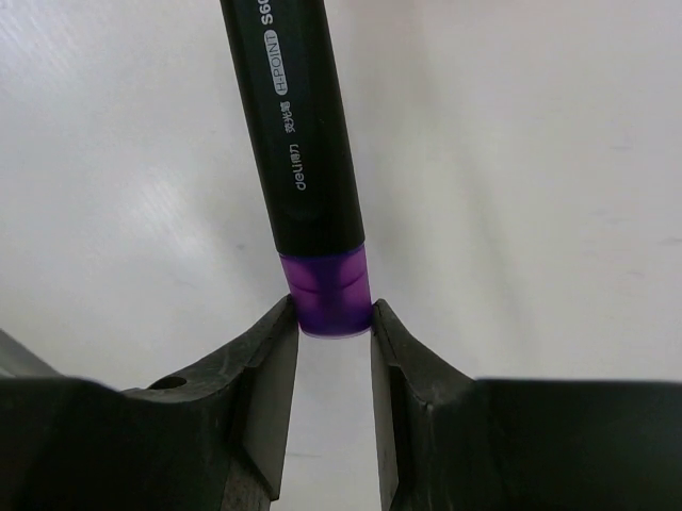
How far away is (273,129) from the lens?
105 mm

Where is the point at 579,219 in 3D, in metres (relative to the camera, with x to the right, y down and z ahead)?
(0.134, -0.019, 0.243)

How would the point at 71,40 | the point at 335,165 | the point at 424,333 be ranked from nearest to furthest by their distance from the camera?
the point at 335,165
the point at 71,40
the point at 424,333

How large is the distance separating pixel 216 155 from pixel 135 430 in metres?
0.166

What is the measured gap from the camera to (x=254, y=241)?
0.711ft

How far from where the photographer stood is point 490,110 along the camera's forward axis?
0.201 m

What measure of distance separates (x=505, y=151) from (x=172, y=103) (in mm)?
160

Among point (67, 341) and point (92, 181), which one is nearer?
point (92, 181)

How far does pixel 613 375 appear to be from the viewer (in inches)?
12.92

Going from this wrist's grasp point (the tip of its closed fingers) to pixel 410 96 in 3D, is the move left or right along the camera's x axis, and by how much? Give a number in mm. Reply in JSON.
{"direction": "right", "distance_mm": 34}

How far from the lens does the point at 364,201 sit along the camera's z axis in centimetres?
21.5

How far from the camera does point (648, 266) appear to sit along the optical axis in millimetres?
273

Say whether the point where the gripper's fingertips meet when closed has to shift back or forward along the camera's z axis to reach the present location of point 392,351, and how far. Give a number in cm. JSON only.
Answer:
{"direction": "back", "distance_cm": 5.5}

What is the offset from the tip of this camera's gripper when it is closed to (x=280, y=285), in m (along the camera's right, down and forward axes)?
(-0.033, 0.000, 0.085)

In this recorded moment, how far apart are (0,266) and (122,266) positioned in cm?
5.5

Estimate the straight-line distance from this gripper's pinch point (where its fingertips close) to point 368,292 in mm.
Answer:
18

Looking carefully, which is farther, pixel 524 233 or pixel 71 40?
pixel 524 233

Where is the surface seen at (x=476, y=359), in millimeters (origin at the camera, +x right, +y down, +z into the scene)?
(88, 75, 292)

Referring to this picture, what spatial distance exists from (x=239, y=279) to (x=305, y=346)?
0.064 meters

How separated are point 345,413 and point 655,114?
0.861 feet

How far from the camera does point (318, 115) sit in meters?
0.104

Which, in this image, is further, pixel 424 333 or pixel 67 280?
pixel 424 333

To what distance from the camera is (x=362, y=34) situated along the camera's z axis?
175 millimetres

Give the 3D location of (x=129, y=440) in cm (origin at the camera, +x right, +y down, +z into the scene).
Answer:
(-2.2, 1.9, 4.1)

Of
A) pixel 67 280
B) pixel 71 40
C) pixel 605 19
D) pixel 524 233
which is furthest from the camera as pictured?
pixel 524 233

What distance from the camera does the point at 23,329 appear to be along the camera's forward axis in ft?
0.731

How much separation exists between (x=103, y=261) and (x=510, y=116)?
0.707ft
